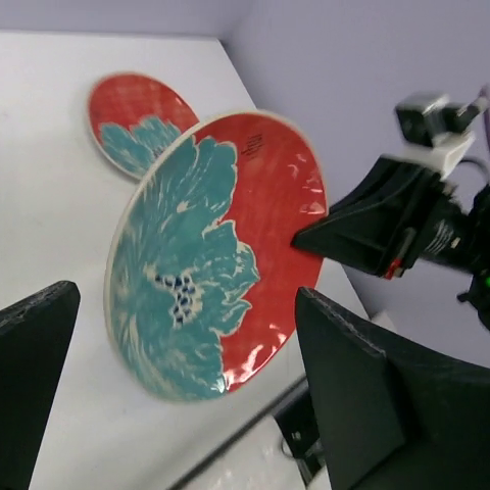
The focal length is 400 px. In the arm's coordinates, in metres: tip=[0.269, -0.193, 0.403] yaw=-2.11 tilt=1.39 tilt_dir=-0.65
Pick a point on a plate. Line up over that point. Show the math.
Plate: at (215, 256)
Where the gripper would land: (12, 399)
Offset right in the image: about 0.078 m
Offset up in the image: about 0.077 m
Image right, in the arm's axes = (cos(yaw), sin(yaw)) = (cos(-2.11), sin(-2.11)) = (-0.513, -0.858)
Image up, in the arm's axes = (-sin(yaw), cos(yaw)) = (0.858, -0.513)
Move = offset right * image right + offset up * image up = 0.078 * (-0.513, -0.858) + 0.077 * (0.858, -0.513) = (0.026, -0.106) m
Target = tip + move = (0.269, -0.193) + (0.026, -0.106) = (0.295, -0.299) m
Length of the move = sqrt(0.026^2 + (-0.106)^2) = 0.109 m
Lined up before the move (within 0.02 m)? 0.109 >= 0.02, so no
